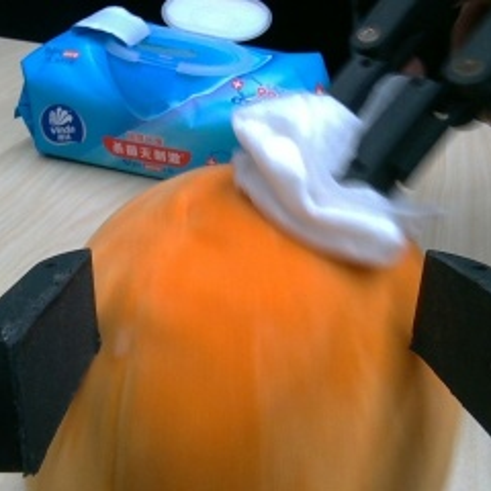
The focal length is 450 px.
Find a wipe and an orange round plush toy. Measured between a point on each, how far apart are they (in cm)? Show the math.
Wipe: pixel (299, 134), depth ≈ 10.2 cm
Orange round plush toy: pixel (260, 387), depth ≈ 9.3 cm
Gap across the image ≈ 5.6 cm
Depth gap = 10.2 - 9.3 = 0.9 cm
Distance = sqrt(gap across the image^2 + depth gap^2) = sqrt(5.6^2 + 0.9^2) = 5.7 cm
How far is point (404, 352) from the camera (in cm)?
9.1
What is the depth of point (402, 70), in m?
0.133
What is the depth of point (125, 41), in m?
0.291
